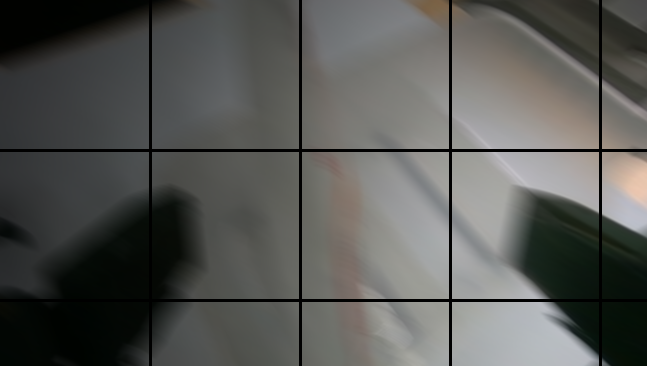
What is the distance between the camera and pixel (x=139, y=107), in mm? Pixel (x=139, y=107) sits about 287 millimetres away.
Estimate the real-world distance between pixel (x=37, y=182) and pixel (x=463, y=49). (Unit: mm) ~331 millimetres
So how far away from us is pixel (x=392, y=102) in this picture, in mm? Around 240 millimetres.
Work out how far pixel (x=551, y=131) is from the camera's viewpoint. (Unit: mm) Around 215 millimetres.
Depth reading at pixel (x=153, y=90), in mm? Somewhere near 295 millimetres.
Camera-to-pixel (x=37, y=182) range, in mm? 254 millimetres.
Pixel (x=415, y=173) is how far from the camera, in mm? Looks like 259 millimetres.
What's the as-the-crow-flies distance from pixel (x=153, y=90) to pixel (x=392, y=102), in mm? Estimated: 211 millimetres.
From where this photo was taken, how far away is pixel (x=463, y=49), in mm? Close to 229 millimetres.
